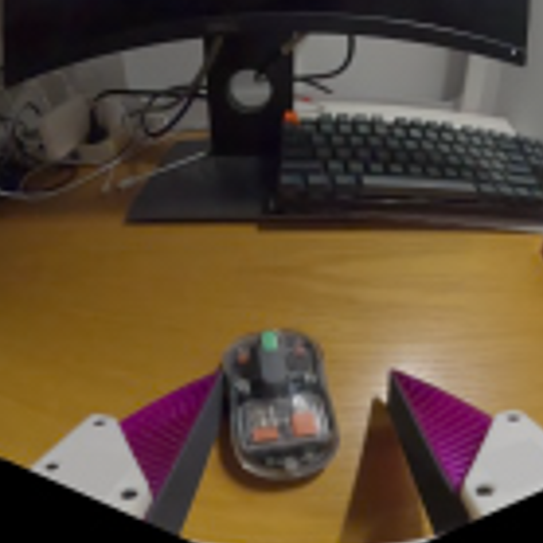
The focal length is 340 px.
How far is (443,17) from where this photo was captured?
0.201 m

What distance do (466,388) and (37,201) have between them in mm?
555

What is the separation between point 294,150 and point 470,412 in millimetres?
277

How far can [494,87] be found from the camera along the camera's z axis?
420 mm

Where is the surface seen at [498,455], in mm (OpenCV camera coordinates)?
(64, 56, 72)

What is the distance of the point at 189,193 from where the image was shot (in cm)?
36.2

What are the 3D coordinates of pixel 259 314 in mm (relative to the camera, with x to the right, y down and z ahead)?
(-9, 32, 255)

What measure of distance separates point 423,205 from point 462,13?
0.626ft

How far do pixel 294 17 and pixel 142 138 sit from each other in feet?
1.163

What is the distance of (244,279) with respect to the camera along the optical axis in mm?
281

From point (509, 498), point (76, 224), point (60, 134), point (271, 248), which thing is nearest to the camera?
point (509, 498)

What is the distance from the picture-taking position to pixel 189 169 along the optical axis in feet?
1.306

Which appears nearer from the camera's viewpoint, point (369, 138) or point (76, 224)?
point (369, 138)

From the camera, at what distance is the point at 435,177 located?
0.960 feet

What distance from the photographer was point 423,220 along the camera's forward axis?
307 mm

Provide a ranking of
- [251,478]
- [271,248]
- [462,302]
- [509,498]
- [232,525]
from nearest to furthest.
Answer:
1. [509,498]
2. [232,525]
3. [251,478]
4. [462,302]
5. [271,248]

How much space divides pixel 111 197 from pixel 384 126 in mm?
339

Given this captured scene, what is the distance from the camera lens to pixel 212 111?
14.75 inches

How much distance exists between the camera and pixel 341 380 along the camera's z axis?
0.212 m

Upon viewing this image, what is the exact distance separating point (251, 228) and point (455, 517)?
0.296m

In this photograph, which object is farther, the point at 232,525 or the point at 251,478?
the point at 251,478

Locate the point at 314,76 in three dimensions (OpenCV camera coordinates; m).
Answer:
(0.053, -0.263, 0.405)

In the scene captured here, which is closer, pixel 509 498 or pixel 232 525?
pixel 509 498
